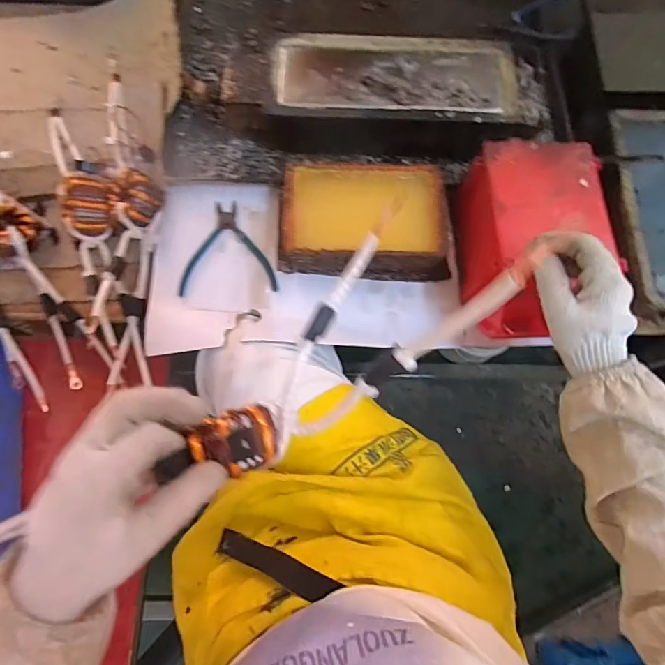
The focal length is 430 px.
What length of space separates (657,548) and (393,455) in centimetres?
23.3

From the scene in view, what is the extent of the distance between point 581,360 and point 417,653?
26.5 centimetres

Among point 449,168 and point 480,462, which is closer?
point 449,168

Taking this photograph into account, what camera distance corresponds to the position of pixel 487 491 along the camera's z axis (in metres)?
1.284

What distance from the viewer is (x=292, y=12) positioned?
70.6 cm

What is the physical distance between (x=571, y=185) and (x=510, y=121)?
0.138 metres

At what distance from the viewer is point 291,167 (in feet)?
1.790

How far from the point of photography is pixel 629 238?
54.7 cm

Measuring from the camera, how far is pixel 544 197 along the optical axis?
1.598 feet

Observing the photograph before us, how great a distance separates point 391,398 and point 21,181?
0.996 metres

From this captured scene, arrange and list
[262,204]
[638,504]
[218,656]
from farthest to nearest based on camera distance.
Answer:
[262,204]
[218,656]
[638,504]

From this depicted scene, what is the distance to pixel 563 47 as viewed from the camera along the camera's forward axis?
27.31 inches

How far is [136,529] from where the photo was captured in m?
0.247

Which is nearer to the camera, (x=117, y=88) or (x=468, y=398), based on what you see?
(x=117, y=88)

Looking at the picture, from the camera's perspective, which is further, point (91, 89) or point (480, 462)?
point (480, 462)

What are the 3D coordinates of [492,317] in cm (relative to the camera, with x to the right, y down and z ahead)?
(17.8, -1.6, 47.4)

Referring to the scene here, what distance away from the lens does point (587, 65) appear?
2.193 feet

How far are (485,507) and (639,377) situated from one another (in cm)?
106.2

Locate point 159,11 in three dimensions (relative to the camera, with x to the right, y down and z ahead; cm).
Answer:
(-26.2, -48.6, 63.6)

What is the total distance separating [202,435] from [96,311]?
0.297 metres

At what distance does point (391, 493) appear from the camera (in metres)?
0.429

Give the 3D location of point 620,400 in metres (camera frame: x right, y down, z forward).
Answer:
(0.237, 0.056, 0.353)

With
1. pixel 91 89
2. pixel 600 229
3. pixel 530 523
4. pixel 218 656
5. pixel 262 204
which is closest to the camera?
pixel 218 656
